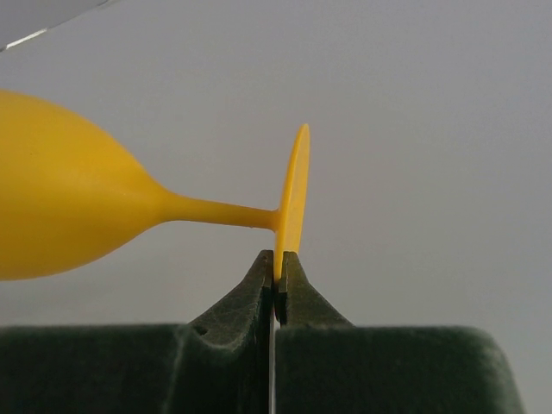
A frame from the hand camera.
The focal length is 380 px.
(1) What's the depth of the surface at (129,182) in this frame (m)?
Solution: 0.135 m
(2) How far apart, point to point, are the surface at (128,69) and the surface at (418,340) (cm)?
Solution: 43.2 cm
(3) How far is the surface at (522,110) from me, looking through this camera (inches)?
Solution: 10.6 in
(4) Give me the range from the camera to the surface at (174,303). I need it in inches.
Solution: 13.5 in
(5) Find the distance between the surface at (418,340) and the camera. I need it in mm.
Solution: 32 mm
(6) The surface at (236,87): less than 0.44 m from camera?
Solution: yes
